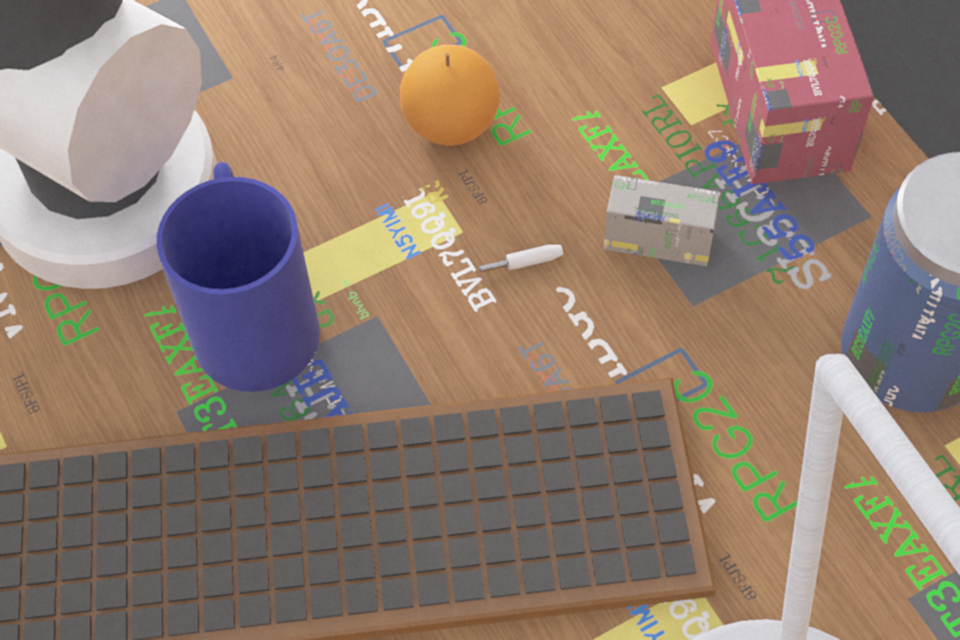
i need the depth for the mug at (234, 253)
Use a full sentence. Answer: The mug at (234, 253) has a depth from the camera of 90.6 cm.
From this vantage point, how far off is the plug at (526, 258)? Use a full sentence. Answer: The camera sees the plug at (526, 258) at a depth of 93.6 cm.
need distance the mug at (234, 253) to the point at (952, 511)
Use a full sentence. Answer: The point at (952, 511) lies at a distance from the mug at (234, 253) of about 52.6 cm.
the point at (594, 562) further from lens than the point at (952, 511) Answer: Yes
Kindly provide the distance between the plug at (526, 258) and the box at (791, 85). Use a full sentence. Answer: The distance of the plug at (526, 258) from the box at (791, 85) is about 18.8 cm.
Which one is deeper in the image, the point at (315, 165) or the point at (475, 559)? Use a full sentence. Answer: Between the point at (315, 165) and the point at (475, 559), the one that lies farther from the camera is the point at (315, 165).
